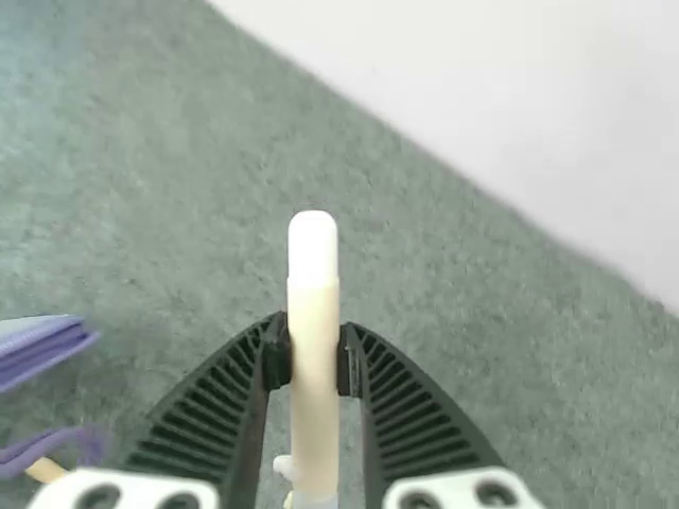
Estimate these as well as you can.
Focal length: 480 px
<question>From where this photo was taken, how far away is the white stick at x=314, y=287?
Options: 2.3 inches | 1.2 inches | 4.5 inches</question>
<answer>4.5 inches</answer>
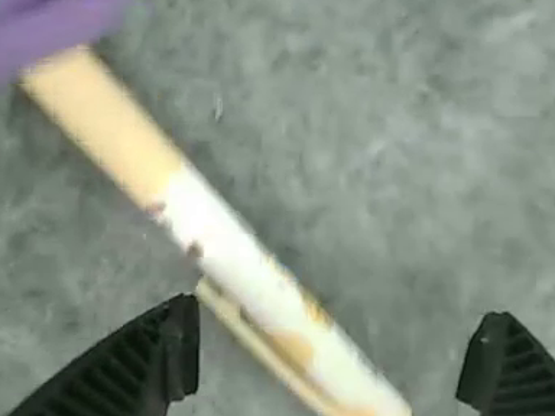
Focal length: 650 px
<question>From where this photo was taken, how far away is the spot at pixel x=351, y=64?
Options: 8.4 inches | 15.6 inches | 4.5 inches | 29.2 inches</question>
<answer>4.5 inches</answer>
